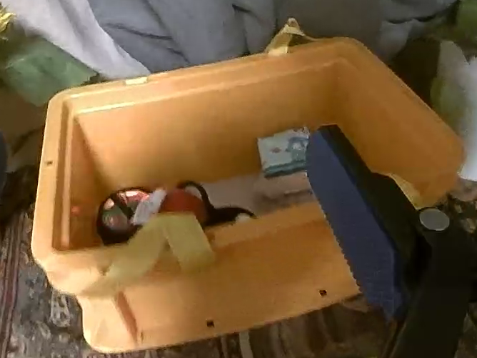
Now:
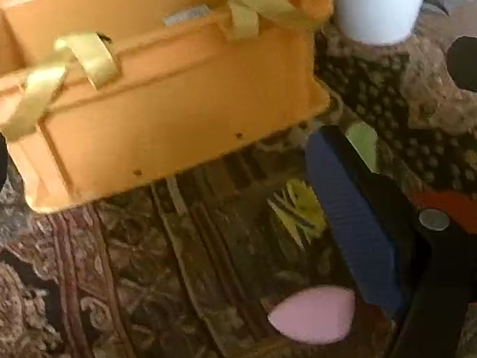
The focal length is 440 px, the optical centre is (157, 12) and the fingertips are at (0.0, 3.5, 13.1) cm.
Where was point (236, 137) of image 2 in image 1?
[320, 294]
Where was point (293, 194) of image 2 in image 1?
out of view
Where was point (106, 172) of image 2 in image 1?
[176, 320]
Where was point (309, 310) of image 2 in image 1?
out of view
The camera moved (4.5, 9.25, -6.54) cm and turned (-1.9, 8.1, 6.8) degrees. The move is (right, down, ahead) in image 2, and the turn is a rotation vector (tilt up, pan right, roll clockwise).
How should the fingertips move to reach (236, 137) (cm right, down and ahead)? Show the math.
In image 1: (320, 294)
Lens distortion: too large to triangulate
Depth by eye ≈ 37.5 cm
Right of the camera ≈ 7.0 cm
Down from the camera ≈ 11.1 cm
From the fingertips = (right, down, depth) − fingertips = (7.0, 11.1, 37.5) − (0.0, 3.5, 13.1) = (7.0, 7.6, 24.4) cm
Would the fingertips close on that exact spot? no
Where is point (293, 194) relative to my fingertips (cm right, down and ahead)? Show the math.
In image 1: out of view, so can't triangulate
Depth by eye ≈ 30.1 cm
Right of the camera ≈ 10.2 cm
Down from the camera ≈ 13.7 cm
From the fingertips = (right, down, depth) − fingertips = (10.2, 13.7, 30.1) − (0.0, 3.5, 13.1) = (10.2, 10.2, 17.0) cm
Would the fingertips close on that exact spot? no
